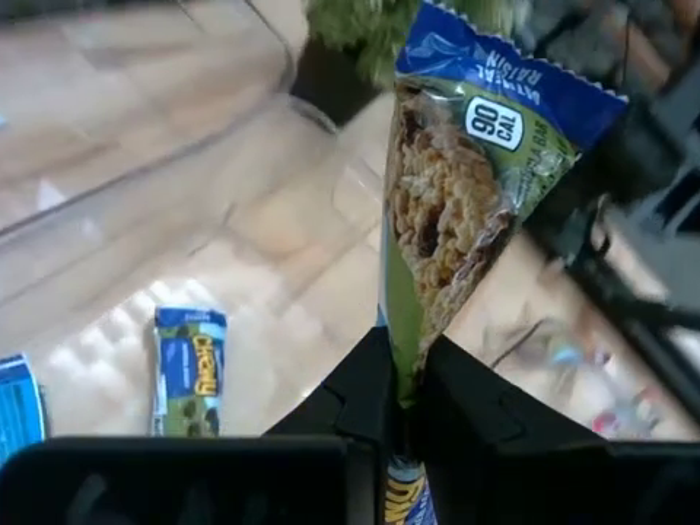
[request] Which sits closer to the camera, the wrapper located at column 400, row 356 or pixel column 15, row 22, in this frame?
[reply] The wrapper located at column 400, row 356 is in front.
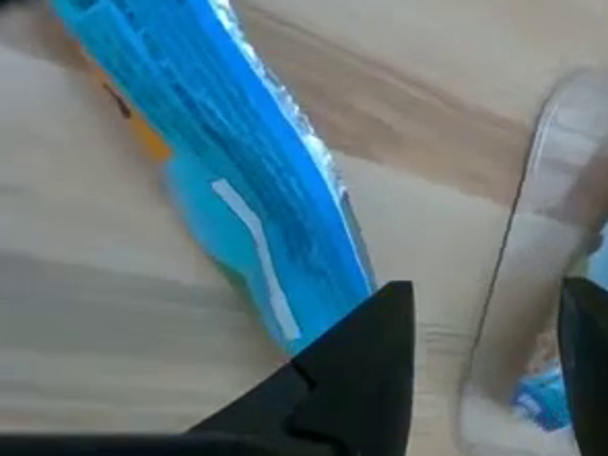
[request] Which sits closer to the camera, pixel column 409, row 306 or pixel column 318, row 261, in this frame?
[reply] Pixel column 409, row 306 is in front.
